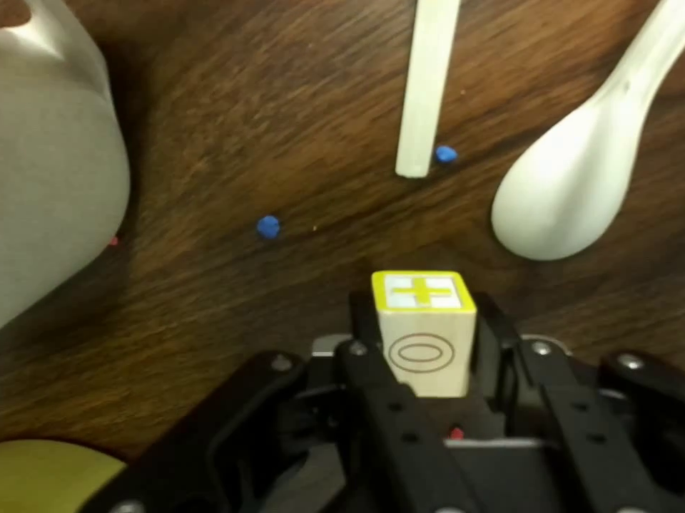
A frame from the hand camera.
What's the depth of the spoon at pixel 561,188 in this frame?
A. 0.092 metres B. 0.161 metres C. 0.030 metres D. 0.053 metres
B.
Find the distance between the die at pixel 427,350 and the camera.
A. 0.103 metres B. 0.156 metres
B.
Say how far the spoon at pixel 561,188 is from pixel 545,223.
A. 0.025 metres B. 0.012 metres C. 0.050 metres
B.
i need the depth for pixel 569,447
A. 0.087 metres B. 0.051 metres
A.
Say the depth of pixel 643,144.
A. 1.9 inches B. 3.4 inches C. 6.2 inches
C.
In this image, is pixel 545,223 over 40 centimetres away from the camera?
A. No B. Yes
A.
